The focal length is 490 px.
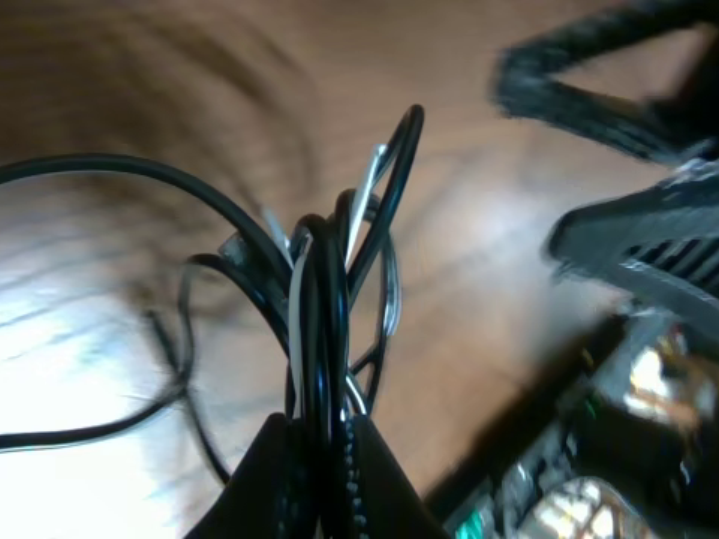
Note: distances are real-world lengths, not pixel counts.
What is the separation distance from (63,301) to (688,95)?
0.669ft

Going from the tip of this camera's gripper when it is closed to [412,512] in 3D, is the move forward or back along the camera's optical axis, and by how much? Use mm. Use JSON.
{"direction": "back", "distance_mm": 33}

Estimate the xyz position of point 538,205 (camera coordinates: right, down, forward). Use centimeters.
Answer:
(11.7, -4.2, 33.1)

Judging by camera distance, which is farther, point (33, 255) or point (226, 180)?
point (226, 180)

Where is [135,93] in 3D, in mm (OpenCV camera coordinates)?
(-69, -54, 145)

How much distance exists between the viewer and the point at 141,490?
6.93 inches

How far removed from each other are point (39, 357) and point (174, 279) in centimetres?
4.8

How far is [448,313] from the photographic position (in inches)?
11.33

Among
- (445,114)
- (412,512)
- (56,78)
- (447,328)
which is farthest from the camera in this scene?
(447,328)

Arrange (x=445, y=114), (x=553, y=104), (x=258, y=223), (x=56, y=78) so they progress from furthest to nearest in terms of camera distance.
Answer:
(x=445, y=114) → (x=258, y=223) → (x=553, y=104) → (x=56, y=78)

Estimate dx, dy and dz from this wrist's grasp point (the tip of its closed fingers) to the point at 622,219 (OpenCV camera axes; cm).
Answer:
(5.9, -4.4, 0.3)

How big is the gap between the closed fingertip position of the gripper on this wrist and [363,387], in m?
0.158

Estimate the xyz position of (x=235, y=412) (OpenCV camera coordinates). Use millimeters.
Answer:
(-51, 59, 198)

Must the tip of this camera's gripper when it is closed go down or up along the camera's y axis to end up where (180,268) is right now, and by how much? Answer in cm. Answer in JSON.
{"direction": "up", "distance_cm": 3.4}

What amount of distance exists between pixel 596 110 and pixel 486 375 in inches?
8.36

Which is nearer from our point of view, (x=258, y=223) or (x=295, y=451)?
(x=295, y=451)

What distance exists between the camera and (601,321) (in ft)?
1.487

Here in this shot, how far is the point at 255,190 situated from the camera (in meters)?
0.182

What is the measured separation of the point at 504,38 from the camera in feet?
0.875

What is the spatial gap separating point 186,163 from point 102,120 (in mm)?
29

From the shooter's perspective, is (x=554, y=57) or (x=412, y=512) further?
(x=554, y=57)

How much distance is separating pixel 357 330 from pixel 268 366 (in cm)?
5.1

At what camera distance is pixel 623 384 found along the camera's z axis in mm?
422

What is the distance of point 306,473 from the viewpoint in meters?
0.077

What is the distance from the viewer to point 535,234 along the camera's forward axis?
0.337m

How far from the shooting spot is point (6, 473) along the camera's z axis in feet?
0.467

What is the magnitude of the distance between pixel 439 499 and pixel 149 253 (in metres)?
0.255
